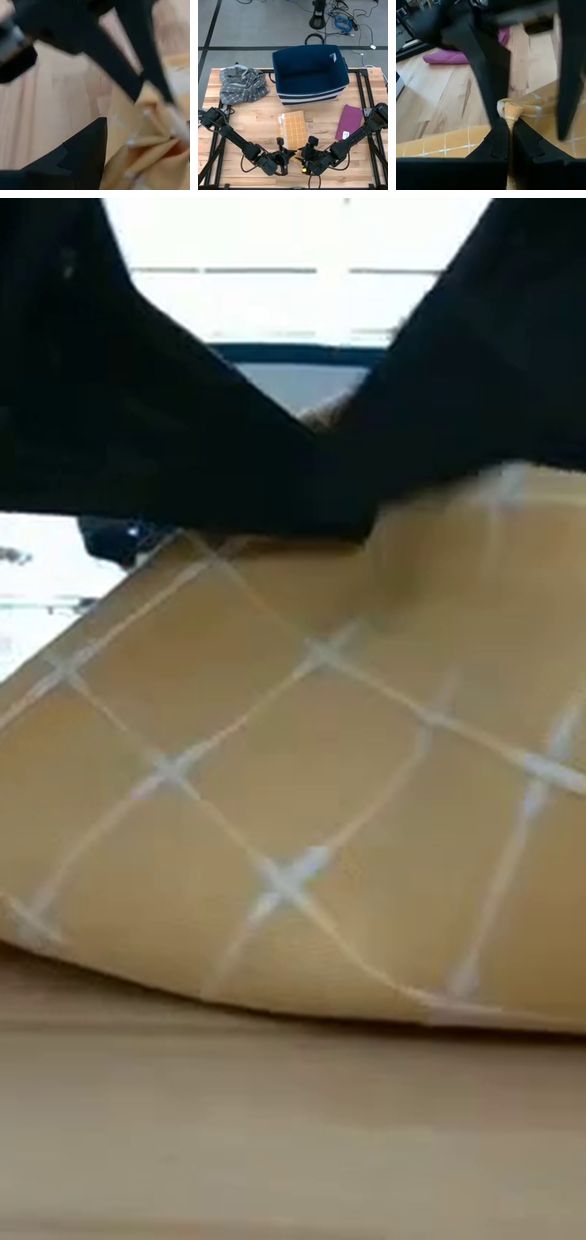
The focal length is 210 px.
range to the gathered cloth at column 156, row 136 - 8.9 centimetres
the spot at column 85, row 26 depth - 9.9 centimetres
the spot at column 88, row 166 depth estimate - 7.1 centimetres
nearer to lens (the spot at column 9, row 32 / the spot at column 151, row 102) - the spot at column 151, row 102
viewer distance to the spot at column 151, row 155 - 8.7 centimetres
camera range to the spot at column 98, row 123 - 9.7 centimetres
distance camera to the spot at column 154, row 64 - 9.4 centimetres
